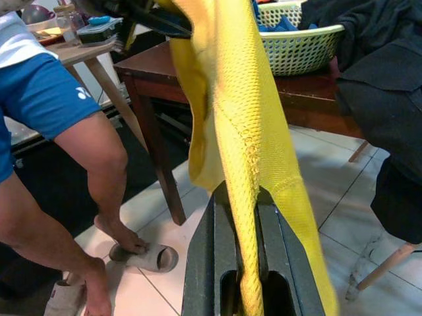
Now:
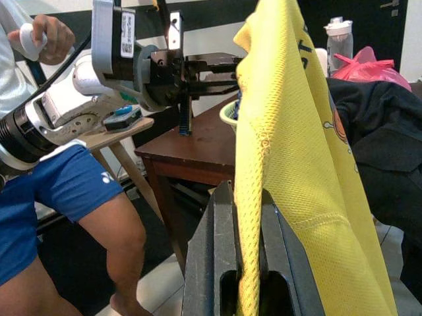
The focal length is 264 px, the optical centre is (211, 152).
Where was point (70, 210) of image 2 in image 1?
[43, 127]
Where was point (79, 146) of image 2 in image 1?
[48, 55]
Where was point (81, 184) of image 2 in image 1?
[54, 98]
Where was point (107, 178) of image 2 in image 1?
[82, 94]
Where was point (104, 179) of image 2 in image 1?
[80, 94]
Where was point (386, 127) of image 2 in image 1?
[394, 43]
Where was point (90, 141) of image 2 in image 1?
[62, 54]
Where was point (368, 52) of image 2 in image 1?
out of view
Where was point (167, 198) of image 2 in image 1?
[149, 121]
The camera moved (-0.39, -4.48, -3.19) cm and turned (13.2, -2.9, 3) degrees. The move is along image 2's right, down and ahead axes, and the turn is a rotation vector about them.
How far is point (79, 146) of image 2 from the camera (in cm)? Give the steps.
Match in image 1: (48, 55)
Lens distortion: small
With the camera's turn undone = (48, 55) rotated by (-13.2, 2.9, -3) degrees = (71, 129)
Disparity in y = 129 − 146 = -17 px
Pixels from centre = 129 − 152 = -23 px
Depth = (focal length × move down − pixels from centre × move ahead) ÷ disparity = (264 × (-4.48) − (-23) × (-3.19)) ÷ (-17) = (-1182.72 − 73.37) ÷ (-17) = -1256.09 ÷ (-17) = 73.9 cm
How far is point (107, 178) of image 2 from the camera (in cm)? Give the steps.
Match in image 1: (82, 94)
Lens distortion: small
With the camera's turn undone = (82, 94) rotated by (-13.2, 2.9, -3) degrees = (99, 162)
Disparity in y = 162 − 178 = -16 px
Pixels from centre = 162 − 152 = 10 px
Depth = (focal length × move down − pixels from centre × move ahead) ÷ disparity = (264 × (-4.48) − 10 × (-3.19)) ÷ (-16) = (-1182.72 − (-31.9)) ÷ (-16) = -1150.82 ÷ (-16) = 71.9 cm
